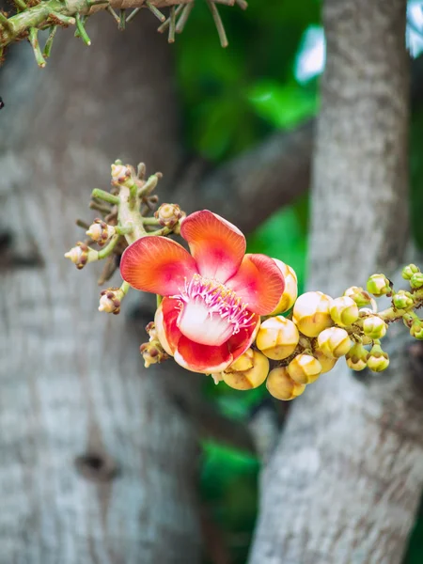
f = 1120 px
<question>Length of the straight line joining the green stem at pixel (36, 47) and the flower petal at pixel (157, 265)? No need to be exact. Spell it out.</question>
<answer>fourteen centimetres</answer>
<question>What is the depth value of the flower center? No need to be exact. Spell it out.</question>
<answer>sixty centimetres</answer>
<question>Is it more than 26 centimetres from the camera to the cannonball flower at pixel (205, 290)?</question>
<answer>yes</answer>
